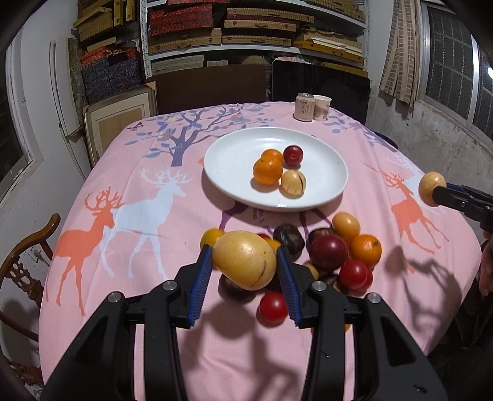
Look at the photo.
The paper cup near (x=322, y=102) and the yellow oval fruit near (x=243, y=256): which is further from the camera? The paper cup is farther.
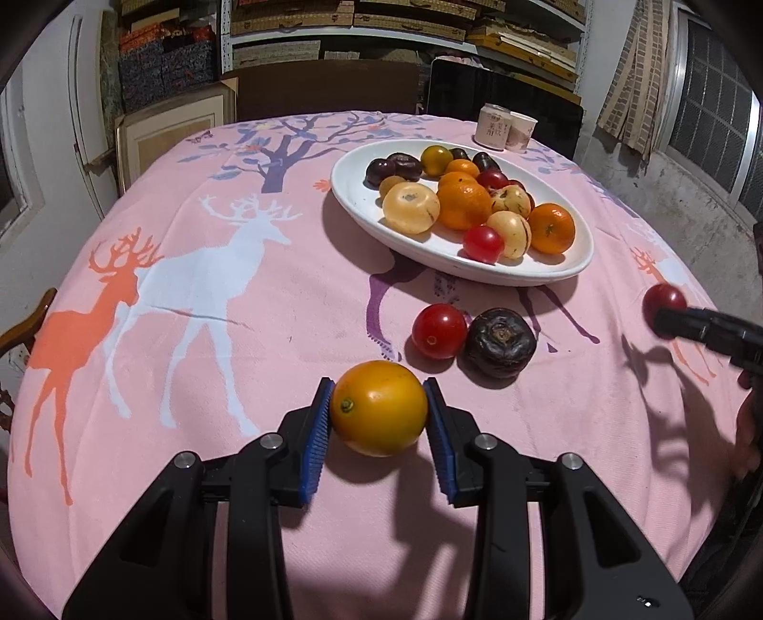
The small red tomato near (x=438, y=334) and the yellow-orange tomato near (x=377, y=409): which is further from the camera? The small red tomato is farther.
